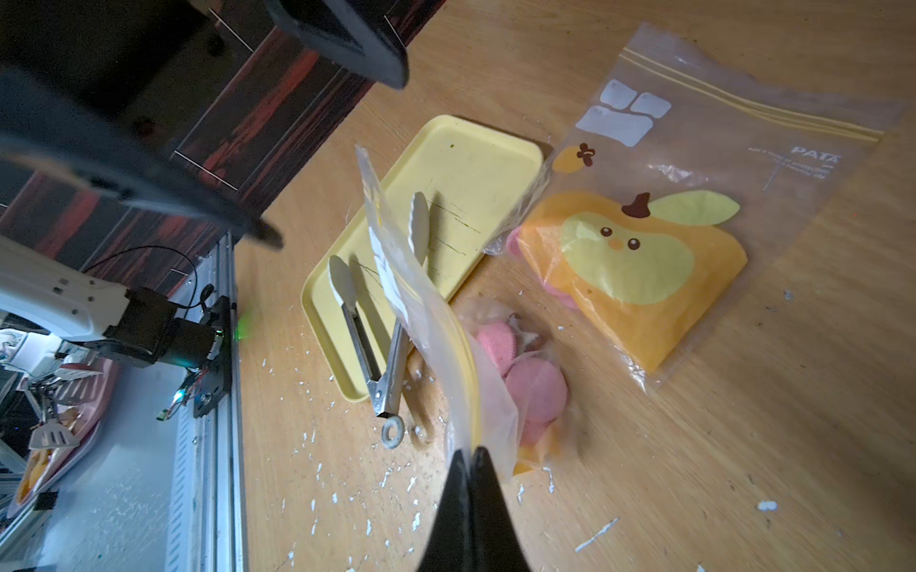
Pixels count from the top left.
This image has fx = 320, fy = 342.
need to line the fingers up with the yellow tray at (476, 168), which way, left or right?
Right.
Along the approach direction, how far is the yellow tray at (476, 168) past the fingertips (m)? No need to be exact.
Roughly 0.32 metres.
If I want the jaws centered on the yellow tray at (476, 168) vertically in the wrist view, how far up or down do I go (m)? No need to be exact.
0.03 metres up.
